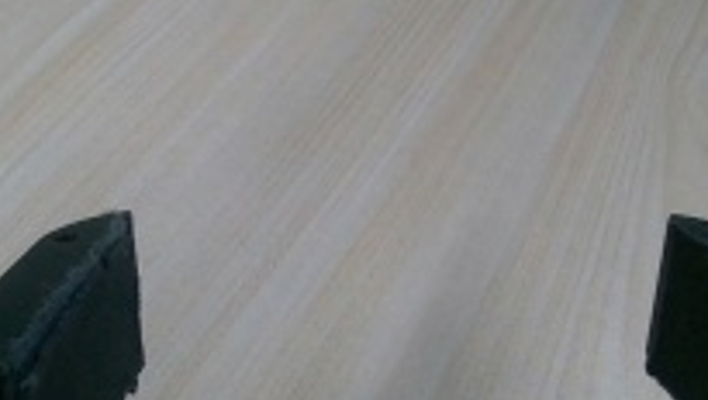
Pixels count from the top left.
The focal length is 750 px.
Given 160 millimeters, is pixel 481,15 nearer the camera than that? nope
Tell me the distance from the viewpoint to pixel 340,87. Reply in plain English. The scene depth at pixel 340,87 is 193 millimeters.
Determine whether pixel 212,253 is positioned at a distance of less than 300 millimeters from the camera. yep
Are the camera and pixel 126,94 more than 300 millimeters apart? nope
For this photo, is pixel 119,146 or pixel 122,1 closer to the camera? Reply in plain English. Depth-wise, of pixel 119,146 and pixel 122,1, the nearer is pixel 119,146.
